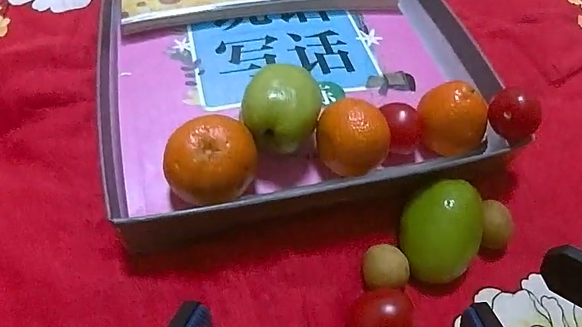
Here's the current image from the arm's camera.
Prompt: If the tomato at pixel 379,325 slides left in the image, does the sideways gap between it and the green apple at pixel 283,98 get smaller?
Options: yes | no
Response: yes

Prompt: If a robot correctly reported which side of the green apple the tomato at pixel 379,325 is on, what did it report, right or left?
Options: right | left
Response: right

Prompt: If I flick the tray at pixel 151,86 sideways toward whichever left-or-right border of the image is closest, does it go right or left?
Options: left | right
Response: left

